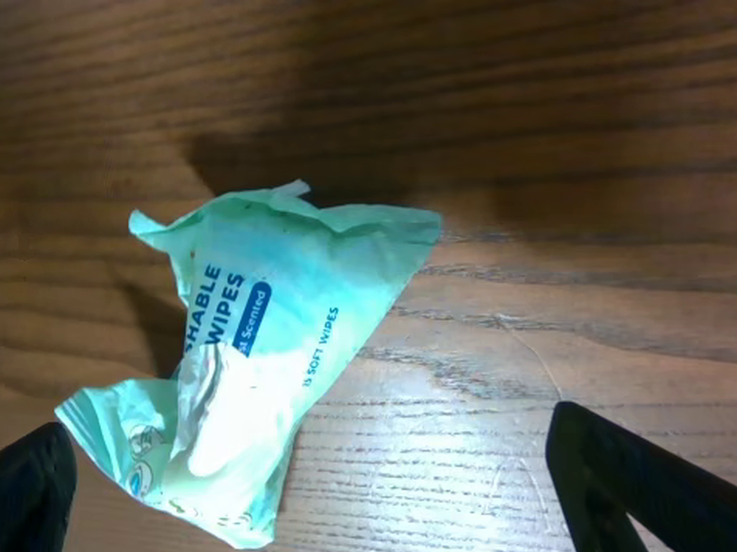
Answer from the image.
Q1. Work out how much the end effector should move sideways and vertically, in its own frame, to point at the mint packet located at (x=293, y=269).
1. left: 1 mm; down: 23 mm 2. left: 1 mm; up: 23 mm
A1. 2.

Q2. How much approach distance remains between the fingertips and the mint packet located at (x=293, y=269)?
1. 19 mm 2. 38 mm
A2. 2.

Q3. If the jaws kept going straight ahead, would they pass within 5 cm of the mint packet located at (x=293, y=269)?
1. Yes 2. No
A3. 1.

